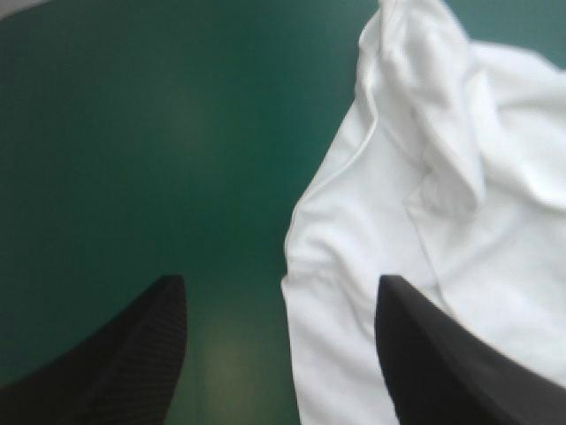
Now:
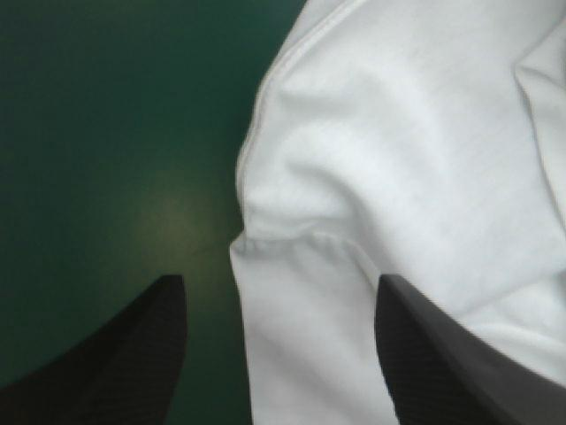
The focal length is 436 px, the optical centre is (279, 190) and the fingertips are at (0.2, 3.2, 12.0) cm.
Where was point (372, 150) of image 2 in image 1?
[343, 234]
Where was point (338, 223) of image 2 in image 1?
[330, 265]
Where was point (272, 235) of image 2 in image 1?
[301, 271]
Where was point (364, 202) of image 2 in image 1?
[341, 257]
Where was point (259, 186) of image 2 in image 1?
[294, 248]
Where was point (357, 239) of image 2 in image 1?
[340, 277]
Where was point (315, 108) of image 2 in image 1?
[317, 216]
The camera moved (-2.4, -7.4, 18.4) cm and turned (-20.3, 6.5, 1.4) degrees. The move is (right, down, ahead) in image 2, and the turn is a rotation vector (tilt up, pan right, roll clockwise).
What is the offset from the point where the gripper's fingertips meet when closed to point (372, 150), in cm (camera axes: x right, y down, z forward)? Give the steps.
Same point in image 1: (343, 234)
Lens distortion: small
Corrected for the turn = (343, 234) rotated by (20.3, -6.5, -1.4) degrees = (293, 76)
Shift in x = 293 - 372 = -79 px
Pixels from centre = 293 - 279 = 14 px
Depth = (focal length * move right - pixels from centre * move ahead) / shift = (436 * (-2.4) - 14 * 18.4) / (-79) = (-1046.4 - 257.6) / (-79) = -1304 / (-79) = 16.5 cm
Right of the camera = (x - centre x) * depth / focal length = (372 - 279) * 16.5 / 436 = 3.5 cm
Down from the camera = (y - centre y) * depth / focal length = (150 - 190) * 16.5 / 436 = -1.5 cm
From the fingertips = (right, down, depth) - fingertips = (3.5, -1.5, 16.5) - (0.2, 3.2, 12.0) = (3.3, -4.7, 4.5) cm
Between the fingers? no
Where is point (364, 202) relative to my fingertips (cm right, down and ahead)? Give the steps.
Same point in image 1: (341, 257)
Lens distortion: small
Corrected for the turn = (341, 257) rotated by (20.3, -6.5, -1.4) degrees = (291, 100)
Shift in y = 100 - 202 = -102 px
Pixels from centre = 100 - 190 = -90 px
Depth = (focal length * move down - pixels from centre * move ahead) / shift = (436 * (-7.4) - (-90) * 18.4) / (-102) = (-3226.4 - (-1656)) / (-102) = -1570.4 / (-102) = 15.4 cm
Right of the camera = (x - centre x) * depth / focal length = (364 - 279) * 15.4 / 436 = 3.0 cm
Down from the camera = (y - centre y) * depth / focal length = (202 - 190) * 15.4 / 436 = 0.4 cm
From the fingertips = (right, down, depth) - fingertips = (3.0, 0.4, 15.4) - (0.2, 3.2, 12.0) = (2.8, -2.8, 3.4) cm
Between the fingers? no
